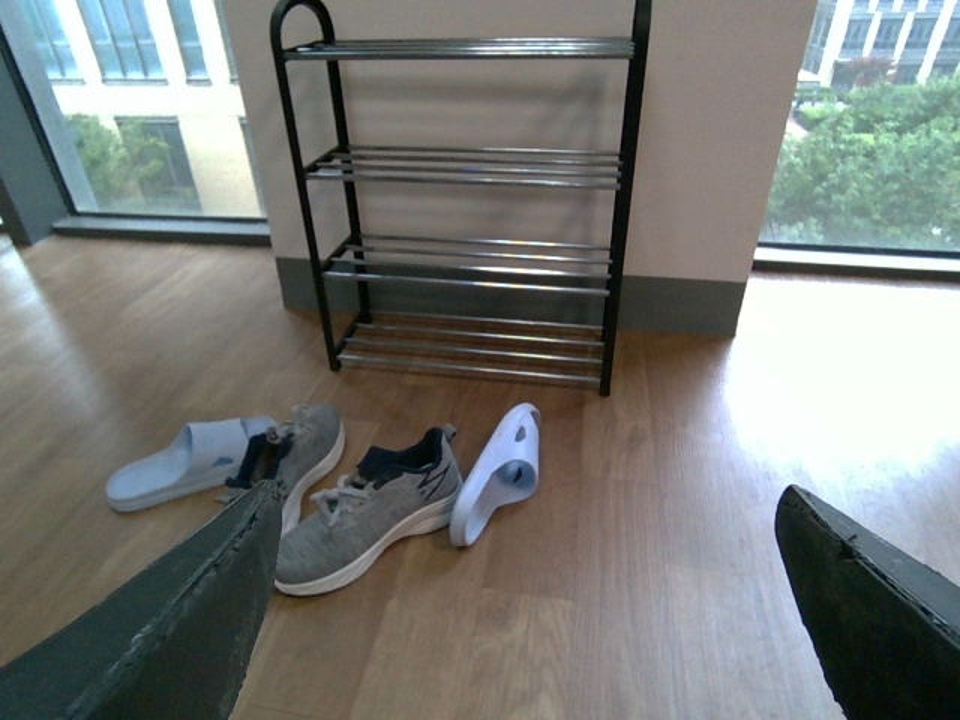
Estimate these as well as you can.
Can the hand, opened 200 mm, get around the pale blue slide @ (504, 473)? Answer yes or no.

Yes.

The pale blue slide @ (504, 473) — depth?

Maybe 810 mm.

